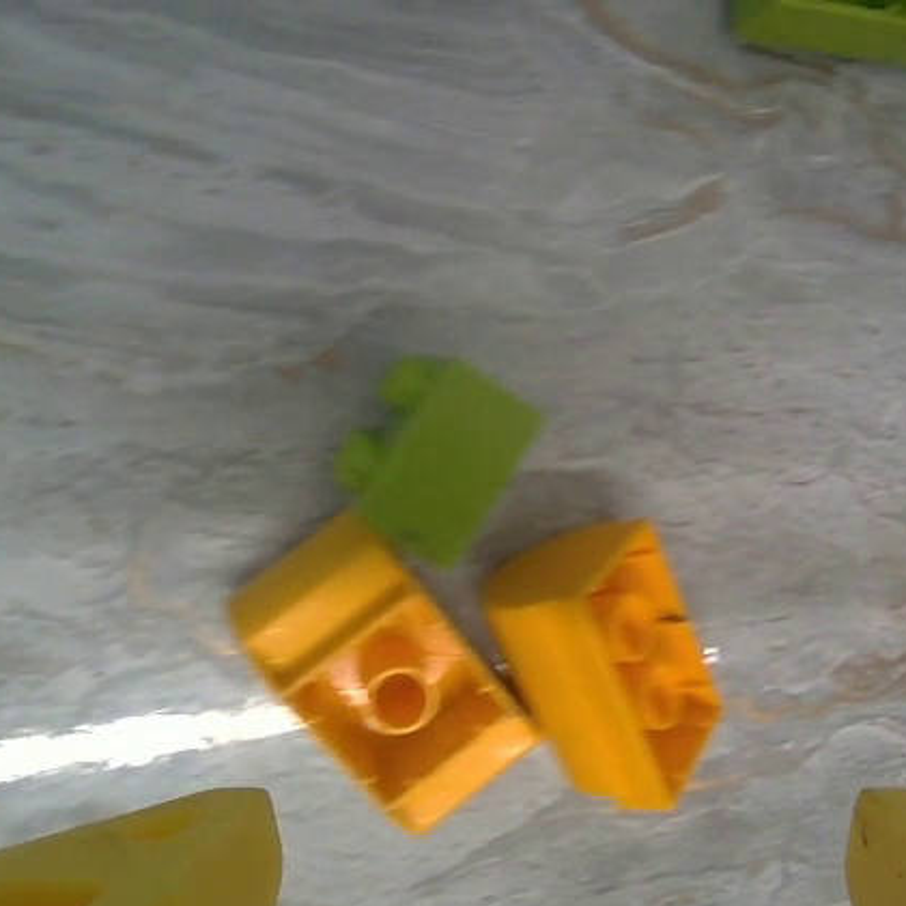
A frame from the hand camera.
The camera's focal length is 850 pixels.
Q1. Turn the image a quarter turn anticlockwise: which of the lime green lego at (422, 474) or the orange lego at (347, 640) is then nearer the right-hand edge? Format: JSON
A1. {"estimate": "the orange lego"}

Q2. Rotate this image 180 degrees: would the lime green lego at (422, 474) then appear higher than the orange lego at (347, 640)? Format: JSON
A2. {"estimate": "no"}

